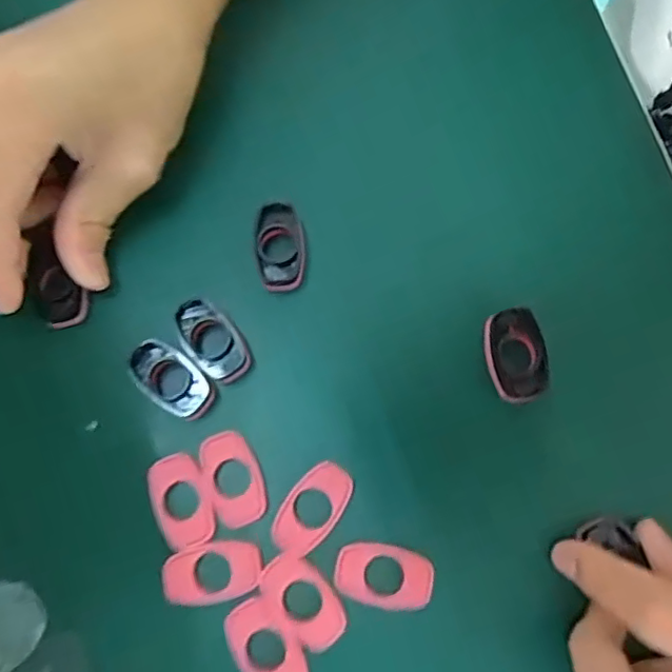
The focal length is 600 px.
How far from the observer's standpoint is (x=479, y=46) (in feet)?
1.108

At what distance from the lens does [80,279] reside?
21.9cm

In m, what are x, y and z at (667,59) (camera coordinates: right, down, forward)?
(0.132, -0.110, 0.237)

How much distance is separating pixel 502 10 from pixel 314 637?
0.324 meters

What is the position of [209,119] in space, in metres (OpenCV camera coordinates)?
(-0.053, -0.090, 0.248)

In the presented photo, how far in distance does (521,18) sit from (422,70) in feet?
0.196

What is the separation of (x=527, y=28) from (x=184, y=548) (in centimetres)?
32.0

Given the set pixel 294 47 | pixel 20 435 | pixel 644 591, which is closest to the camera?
pixel 644 591

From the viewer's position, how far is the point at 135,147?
207mm

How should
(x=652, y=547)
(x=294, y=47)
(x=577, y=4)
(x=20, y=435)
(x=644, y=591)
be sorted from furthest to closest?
1. (x=577, y=4)
2. (x=294, y=47)
3. (x=20, y=435)
4. (x=652, y=547)
5. (x=644, y=591)

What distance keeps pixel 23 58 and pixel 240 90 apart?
0.105 meters

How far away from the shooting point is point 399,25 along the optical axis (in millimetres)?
321

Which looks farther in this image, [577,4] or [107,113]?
[577,4]

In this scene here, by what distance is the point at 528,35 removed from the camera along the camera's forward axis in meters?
0.336

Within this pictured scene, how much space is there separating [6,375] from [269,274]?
0.108 metres

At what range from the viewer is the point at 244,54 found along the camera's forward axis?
0.867 ft

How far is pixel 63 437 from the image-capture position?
237 mm

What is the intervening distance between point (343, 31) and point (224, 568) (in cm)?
26.3

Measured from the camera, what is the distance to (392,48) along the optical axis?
32.7 centimetres

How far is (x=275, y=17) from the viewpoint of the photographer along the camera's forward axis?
277 mm

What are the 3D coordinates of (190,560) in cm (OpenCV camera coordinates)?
(-5.0, 7.7, 20.3)

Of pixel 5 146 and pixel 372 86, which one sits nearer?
pixel 5 146

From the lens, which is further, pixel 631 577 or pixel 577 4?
pixel 577 4
